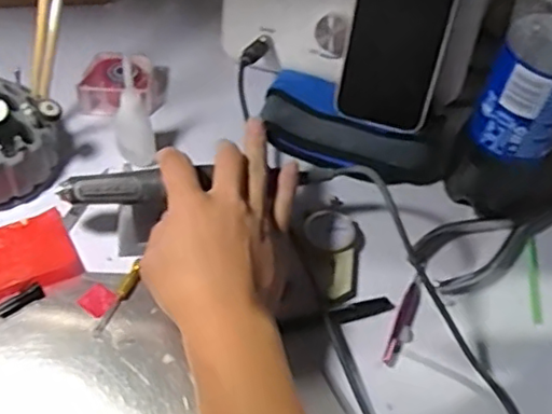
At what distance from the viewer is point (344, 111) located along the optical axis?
57.8cm

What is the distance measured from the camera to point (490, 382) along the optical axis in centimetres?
43.6

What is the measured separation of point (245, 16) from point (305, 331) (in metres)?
0.294

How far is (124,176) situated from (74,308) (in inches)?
3.90

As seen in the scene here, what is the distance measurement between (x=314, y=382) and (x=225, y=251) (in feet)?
0.364

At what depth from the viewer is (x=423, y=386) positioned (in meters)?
0.432

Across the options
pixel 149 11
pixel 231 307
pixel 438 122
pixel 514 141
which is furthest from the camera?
pixel 149 11

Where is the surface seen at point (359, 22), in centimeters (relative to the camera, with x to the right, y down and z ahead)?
(6.5, -14.4, 53.8)

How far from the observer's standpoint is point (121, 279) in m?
0.470

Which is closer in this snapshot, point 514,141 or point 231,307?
point 231,307

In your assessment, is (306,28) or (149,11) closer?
(306,28)

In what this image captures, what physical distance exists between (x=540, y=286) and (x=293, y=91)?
0.813 feet

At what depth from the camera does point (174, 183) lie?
0.430 meters

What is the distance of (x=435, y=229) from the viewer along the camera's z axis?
505mm

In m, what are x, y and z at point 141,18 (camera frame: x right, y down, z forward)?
(-0.135, -0.188, 0.672)

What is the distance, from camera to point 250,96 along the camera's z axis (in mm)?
609

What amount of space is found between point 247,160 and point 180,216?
0.240ft

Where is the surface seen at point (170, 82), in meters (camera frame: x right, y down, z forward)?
(-0.097, -0.114, 0.615)

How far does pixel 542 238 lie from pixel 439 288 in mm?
103

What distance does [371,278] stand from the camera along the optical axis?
0.481 metres

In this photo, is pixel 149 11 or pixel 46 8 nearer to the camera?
pixel 46 8

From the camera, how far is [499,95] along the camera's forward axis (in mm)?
454

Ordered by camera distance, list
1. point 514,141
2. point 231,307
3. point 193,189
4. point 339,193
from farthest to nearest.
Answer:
point 339,193
point 514,141
point 193,189
point 231,307
